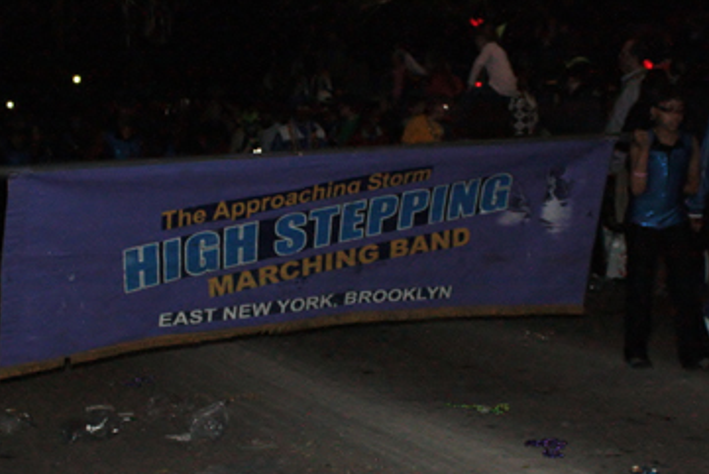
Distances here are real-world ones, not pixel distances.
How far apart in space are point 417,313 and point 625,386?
133 cm

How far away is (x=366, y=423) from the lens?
6751mm

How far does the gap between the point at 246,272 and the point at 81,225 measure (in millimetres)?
1039

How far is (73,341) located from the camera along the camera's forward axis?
659 cm

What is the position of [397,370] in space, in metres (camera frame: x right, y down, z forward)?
(0.28, 0.87, 8.03)

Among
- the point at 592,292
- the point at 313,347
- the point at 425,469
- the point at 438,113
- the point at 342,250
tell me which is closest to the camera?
the point at 425,469

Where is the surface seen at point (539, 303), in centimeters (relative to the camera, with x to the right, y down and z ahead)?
(119, 43, 798)

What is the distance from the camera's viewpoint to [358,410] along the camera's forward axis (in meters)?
7.07

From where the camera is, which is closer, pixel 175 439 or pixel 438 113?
pixel 175 439

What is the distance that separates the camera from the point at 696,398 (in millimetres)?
7234

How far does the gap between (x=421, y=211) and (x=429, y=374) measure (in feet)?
3.68

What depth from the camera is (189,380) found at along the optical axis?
26.1ft

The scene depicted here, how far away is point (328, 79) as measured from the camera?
19451 mm

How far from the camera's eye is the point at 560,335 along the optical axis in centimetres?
907

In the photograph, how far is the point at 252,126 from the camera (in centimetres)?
1904

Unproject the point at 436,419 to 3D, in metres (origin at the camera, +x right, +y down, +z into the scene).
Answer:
(0.45, 1.01, 6.80)

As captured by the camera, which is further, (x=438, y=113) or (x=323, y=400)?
(x=438, y=113)

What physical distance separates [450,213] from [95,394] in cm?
247

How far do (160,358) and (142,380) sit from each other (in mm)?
736

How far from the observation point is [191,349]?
898 cm

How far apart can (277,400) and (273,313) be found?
56 cm

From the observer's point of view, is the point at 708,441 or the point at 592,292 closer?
the point at 708,441

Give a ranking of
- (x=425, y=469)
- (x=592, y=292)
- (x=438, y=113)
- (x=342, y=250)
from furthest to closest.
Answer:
(x=438, y=113) > (x=592, y=292) > (x=342, y=250) > (x=425, y=469)
